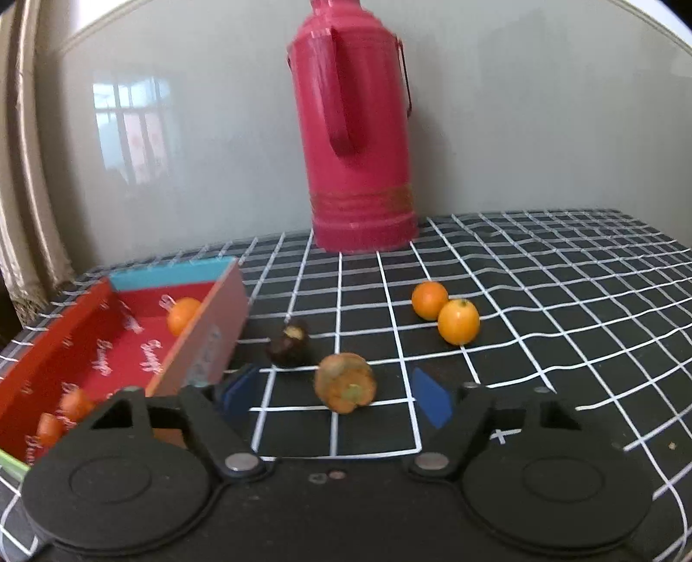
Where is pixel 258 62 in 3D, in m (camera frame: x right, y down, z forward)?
(-0.130, -0.371, 0.408)

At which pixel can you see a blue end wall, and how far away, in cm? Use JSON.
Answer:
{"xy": [173, 274], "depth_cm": 28.4}

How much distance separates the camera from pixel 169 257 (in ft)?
1.650

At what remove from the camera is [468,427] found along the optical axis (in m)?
0.071

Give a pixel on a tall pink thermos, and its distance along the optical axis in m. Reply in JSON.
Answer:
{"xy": [357, 129], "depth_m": 0.327}

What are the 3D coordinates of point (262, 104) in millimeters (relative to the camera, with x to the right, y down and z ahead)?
(-124, -302, 441)

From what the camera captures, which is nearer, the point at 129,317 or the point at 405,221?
the point at 129,317

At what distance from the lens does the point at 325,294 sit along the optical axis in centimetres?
31.9

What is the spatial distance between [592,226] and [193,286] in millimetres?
583

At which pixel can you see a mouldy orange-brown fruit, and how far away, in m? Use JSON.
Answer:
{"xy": [344, 382], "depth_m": 0.175}

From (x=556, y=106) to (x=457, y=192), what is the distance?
0.279 meters

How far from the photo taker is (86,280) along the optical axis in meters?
0.475

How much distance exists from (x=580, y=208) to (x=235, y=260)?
63.7 centimetres

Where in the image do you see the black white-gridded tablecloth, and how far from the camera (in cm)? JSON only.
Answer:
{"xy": [540, 302], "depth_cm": 25.3}

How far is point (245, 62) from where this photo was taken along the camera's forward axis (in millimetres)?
407

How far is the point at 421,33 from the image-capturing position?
1.254 feet

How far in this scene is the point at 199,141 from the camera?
46.5 centimetres

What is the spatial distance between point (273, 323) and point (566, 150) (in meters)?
0.596

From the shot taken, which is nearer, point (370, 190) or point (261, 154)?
point (370, 190)

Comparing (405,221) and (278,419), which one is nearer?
(278,419)

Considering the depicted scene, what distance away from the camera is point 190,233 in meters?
0.536

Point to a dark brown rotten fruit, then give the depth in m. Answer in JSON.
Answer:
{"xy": [289, 348], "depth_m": 0.214}
